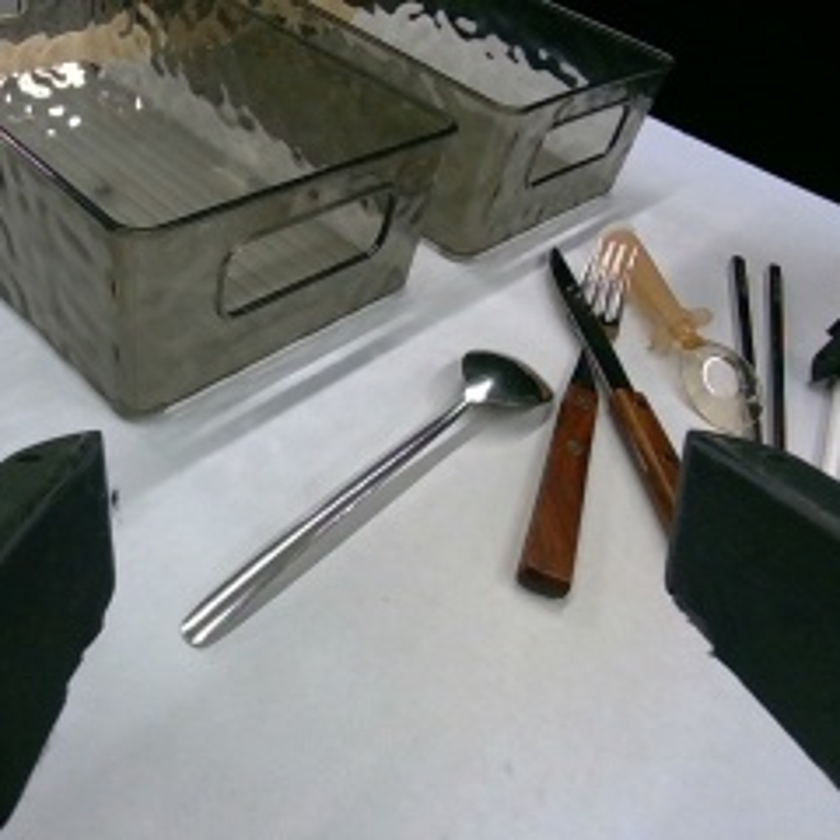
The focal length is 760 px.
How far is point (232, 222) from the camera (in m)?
0.227
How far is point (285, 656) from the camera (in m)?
0.210
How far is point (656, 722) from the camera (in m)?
0.214
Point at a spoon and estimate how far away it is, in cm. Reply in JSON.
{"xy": [722, 379], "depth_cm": 33.4}
